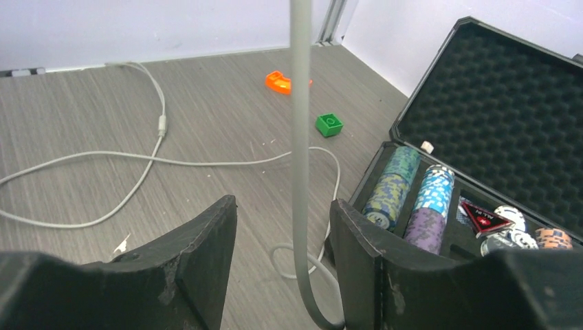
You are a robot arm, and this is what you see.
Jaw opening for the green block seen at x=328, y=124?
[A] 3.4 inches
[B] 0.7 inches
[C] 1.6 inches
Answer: [C] 1.6 inches
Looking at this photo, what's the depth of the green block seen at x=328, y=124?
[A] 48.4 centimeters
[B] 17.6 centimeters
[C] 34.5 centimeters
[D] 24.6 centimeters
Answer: [A] 48.4 centimeters
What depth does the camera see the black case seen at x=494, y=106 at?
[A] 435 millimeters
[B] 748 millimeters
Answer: [A] 435 millimeters
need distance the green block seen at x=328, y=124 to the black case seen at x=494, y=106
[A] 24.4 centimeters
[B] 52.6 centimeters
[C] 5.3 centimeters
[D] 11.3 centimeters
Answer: [A] 24.4 centimeters
